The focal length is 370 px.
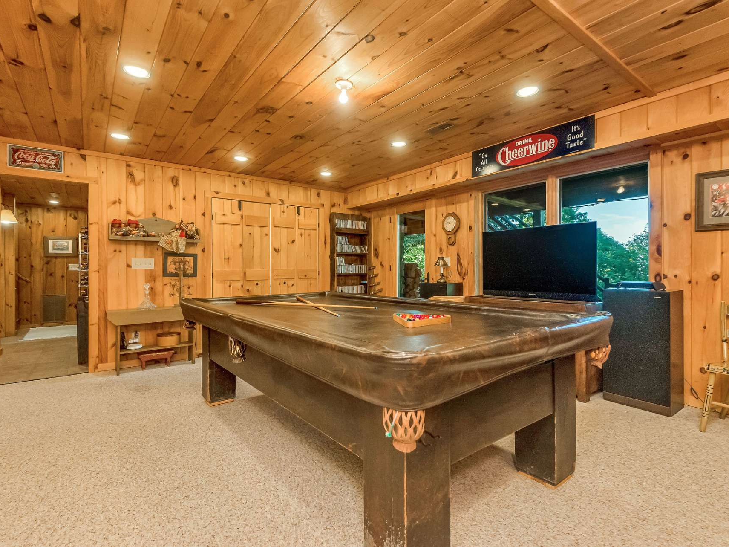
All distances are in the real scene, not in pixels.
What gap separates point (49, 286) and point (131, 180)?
16.0 feet

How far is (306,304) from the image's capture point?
2805 millimetres

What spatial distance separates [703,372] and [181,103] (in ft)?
14.8

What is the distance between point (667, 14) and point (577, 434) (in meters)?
2.42

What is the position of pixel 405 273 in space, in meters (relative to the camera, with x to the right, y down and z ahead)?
(0.60, 0.00, 5.31)

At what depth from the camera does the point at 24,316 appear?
7140 millimetres

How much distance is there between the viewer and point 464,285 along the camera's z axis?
432 centimetres

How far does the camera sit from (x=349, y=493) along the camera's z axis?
1777 millimetres

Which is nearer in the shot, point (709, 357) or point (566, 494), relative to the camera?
point (566, 494)

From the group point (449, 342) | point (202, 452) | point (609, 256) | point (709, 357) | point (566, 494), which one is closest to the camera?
point (449, 342)

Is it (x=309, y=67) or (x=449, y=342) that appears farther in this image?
(x=309, y=67)

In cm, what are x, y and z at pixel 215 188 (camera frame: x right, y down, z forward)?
(-193, -110, 482)

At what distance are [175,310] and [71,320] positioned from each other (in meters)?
4.98

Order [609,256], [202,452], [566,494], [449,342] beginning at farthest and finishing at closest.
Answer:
[609,256]
[202,452]
[566,494]
[449,342]

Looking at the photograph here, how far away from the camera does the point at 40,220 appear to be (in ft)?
23.9

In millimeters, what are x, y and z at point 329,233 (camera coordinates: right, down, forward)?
(-539, -625, 5742)

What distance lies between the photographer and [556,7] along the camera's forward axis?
1.76 meters

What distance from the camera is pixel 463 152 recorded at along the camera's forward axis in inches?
158

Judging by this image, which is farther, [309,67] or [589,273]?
[589,273]

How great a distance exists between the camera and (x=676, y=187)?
2815 millimetres

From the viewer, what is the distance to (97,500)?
1.74 m

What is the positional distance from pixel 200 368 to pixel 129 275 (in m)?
1.40

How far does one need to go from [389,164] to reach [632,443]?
3548 millimetres
